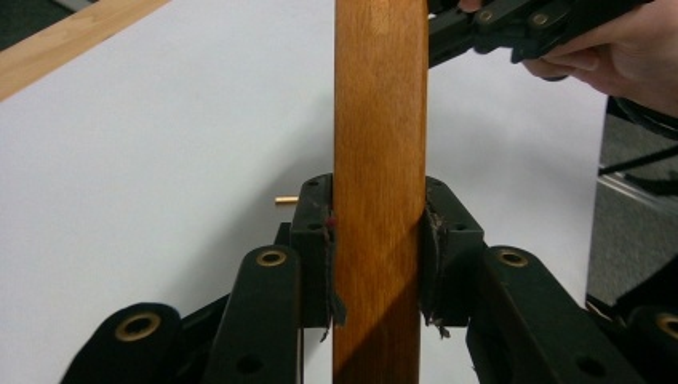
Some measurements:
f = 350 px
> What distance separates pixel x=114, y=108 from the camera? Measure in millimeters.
It's 310 mm away.
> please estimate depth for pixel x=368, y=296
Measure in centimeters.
It's about 8.8 cm away.
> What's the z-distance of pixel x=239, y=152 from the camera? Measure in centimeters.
About 29.9 cm.
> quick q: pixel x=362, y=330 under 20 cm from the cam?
yes
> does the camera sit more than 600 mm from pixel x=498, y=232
no
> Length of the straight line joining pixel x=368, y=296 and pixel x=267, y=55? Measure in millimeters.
They're about 343 mm apart.
